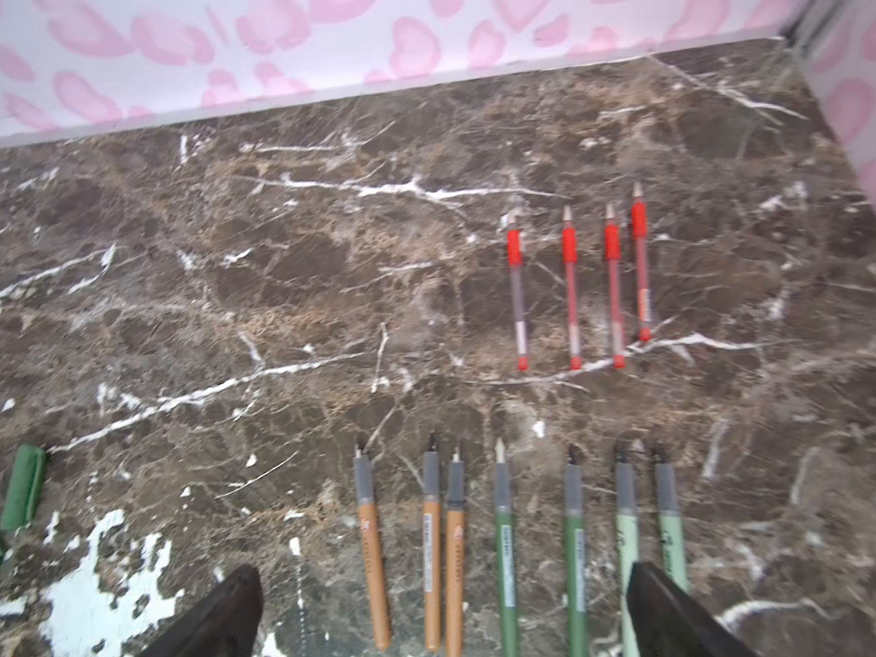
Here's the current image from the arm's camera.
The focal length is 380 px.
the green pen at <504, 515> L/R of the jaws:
right
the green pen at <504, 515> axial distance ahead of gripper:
4.4in
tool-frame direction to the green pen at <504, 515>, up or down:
down
